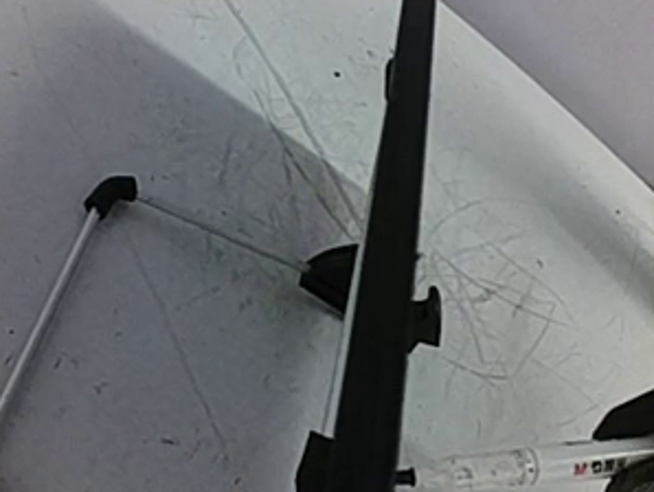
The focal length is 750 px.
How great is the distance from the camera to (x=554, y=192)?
21.28 inches

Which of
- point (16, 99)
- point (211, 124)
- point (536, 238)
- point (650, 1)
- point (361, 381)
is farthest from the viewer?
point (650, 1)

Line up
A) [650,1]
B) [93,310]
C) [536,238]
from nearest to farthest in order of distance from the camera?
[93,310] < [536,238] < [650,1]

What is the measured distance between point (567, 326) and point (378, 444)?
0.403 meters

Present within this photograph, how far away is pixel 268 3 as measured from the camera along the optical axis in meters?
0.470

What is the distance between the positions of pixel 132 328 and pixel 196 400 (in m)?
0.038

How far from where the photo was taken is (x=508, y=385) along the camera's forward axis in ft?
1.280

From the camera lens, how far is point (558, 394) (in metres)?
0.412

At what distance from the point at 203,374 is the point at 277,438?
4.0 cm

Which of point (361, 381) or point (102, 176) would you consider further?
point (102, 176)

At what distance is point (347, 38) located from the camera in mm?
499

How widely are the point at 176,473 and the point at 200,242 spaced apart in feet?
0.355

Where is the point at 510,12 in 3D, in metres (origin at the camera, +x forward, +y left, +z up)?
(0.629, -0.162, 0.208)

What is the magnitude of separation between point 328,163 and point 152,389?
179 millimetres

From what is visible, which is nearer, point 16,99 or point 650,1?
point 16,99

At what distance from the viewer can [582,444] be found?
17.0 cm

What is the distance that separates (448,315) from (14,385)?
231mm

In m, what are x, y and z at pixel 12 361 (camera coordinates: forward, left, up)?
(0.251, 0.113, -0.041)

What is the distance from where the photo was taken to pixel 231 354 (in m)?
0.306

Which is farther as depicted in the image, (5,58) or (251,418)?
(5,58)

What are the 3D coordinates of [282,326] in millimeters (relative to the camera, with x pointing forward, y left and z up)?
(330, 20, -35)

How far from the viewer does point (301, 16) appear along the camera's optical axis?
48.4 centimetres

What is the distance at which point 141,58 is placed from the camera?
14.78 inches
